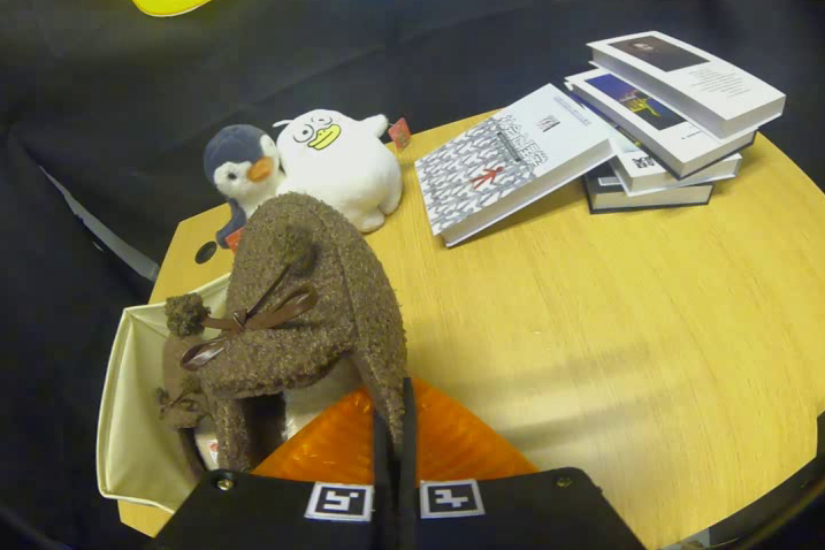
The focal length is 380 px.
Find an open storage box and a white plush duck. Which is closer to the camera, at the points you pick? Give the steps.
Open storage box: at (138, 418), depth ≈ 28.4 cm
White plush duck: at (340, 165), depth ≈ 46.8 cm
Comparison: 28.4 < 46.8
Closer to the camera: open storage box
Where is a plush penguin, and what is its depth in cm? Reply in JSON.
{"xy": [242, 167], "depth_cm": 43.1}
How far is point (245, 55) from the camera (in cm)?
60.5
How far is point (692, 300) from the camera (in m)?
0.300
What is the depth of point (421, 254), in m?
0.471
